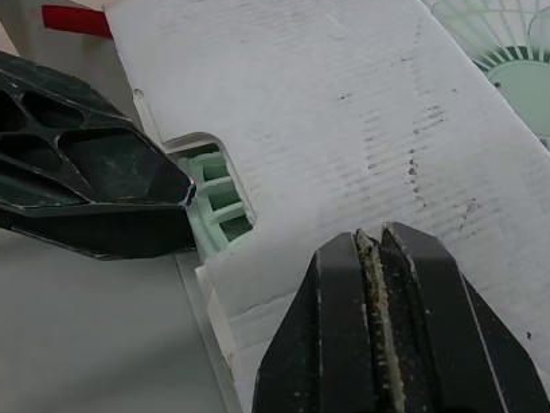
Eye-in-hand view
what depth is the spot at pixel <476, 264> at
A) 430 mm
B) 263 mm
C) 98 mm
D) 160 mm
C
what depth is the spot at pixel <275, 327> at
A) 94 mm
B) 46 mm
A
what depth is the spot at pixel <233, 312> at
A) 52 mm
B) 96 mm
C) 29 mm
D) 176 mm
B
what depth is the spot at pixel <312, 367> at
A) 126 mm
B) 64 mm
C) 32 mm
B
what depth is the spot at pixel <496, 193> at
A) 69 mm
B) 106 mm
B
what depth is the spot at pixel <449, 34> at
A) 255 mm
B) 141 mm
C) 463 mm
B
